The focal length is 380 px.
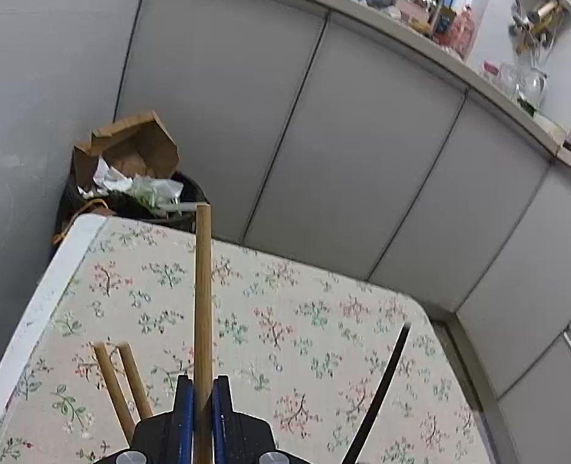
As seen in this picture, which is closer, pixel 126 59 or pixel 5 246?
pixel 5 246

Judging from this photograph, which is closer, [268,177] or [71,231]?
[71,231]

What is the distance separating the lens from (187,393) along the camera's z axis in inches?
3.91

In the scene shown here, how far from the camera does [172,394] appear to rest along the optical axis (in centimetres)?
30.3

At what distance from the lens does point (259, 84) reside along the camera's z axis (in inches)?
32.27

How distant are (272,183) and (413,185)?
1.251ft

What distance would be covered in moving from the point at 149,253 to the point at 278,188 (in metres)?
0.536

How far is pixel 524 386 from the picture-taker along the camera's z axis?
853 mm

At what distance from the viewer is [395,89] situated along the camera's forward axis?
850 millimetres

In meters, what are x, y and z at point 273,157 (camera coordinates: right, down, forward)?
(-0.025, -0.181, 0.913)

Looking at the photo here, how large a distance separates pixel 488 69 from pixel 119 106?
1.397m

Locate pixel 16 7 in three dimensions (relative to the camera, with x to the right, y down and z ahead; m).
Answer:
(-0.261, -0.262, 0.277)

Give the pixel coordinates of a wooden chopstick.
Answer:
(202, 312)

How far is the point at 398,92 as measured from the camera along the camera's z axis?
0.856 metres

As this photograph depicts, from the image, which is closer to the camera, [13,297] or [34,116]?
[34,116]

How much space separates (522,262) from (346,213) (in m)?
0.599

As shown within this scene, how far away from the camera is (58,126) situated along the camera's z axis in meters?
0.506

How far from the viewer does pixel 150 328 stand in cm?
36.4
